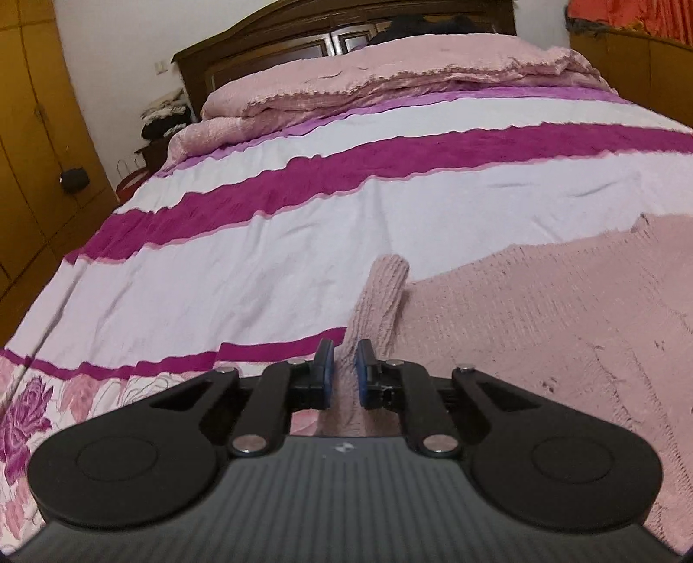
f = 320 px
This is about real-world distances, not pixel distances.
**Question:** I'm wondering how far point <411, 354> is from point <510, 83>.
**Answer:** 1044 mm

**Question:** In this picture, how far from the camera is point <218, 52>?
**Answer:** 1471 mm

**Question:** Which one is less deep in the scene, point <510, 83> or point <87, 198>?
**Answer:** point <510, 83>

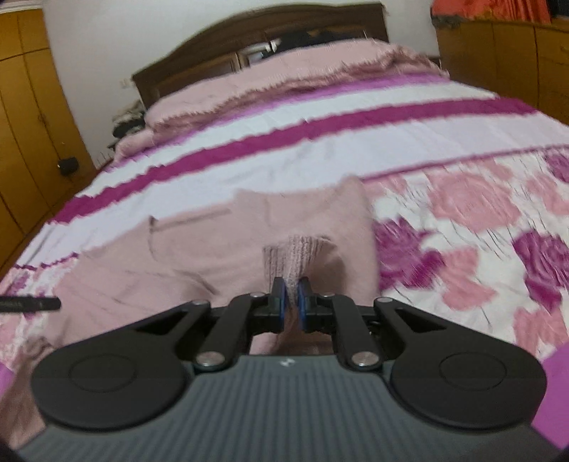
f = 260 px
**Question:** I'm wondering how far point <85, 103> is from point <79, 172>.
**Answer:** 698 mm

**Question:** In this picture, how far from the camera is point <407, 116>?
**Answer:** 508 mm

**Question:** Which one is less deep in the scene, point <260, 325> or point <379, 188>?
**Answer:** point <260, 325>

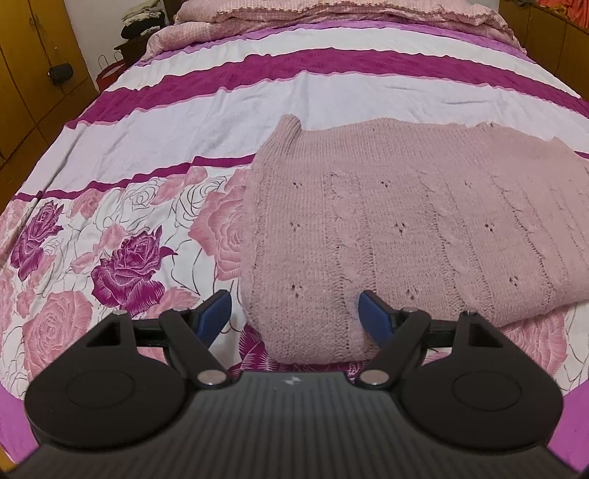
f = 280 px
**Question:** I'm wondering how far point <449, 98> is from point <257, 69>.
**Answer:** 343 mm

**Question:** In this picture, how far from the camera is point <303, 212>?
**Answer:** 202 mm

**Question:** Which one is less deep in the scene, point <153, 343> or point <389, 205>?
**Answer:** point <153, 343>

